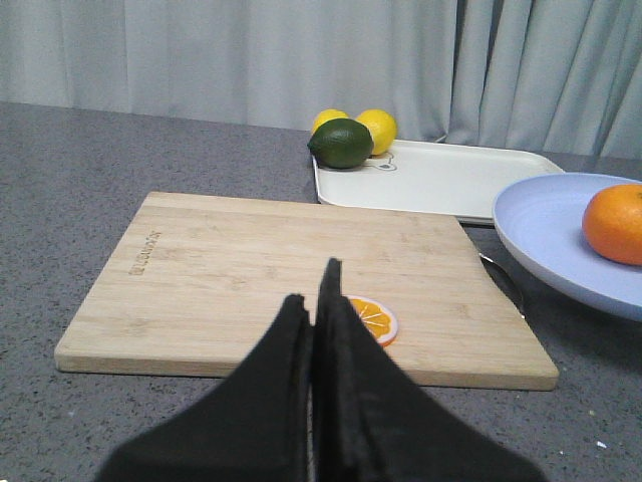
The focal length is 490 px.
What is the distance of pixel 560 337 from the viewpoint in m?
0.397

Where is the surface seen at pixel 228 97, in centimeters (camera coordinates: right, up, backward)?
(-15.2, 19.6, -80.2)

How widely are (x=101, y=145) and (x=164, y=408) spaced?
473 mm

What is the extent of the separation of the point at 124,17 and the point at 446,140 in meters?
0.546

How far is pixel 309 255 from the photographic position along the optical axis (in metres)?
0.436

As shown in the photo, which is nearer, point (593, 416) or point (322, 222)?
point (593, 416)

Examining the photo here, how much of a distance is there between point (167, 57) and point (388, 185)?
40.0 centimetres

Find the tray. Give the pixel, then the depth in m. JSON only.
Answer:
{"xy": [441, 181], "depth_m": 0.681}

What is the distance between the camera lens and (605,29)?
793mm

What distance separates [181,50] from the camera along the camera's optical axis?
2.488ft

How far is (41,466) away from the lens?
0.253m

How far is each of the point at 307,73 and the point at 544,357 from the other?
584 millimetres

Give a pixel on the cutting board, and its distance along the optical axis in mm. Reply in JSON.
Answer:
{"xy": [302, 282], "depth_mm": 397}

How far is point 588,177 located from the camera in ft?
1.679

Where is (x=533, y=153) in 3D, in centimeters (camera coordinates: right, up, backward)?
(37.0, 11.5, -86.7)

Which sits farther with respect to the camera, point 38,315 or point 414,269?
point 414,269

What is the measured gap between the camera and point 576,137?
2.899ft

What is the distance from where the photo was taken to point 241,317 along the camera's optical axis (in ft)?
1.151

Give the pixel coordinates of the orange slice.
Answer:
(371, 317)

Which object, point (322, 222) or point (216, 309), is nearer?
point (216, 309)
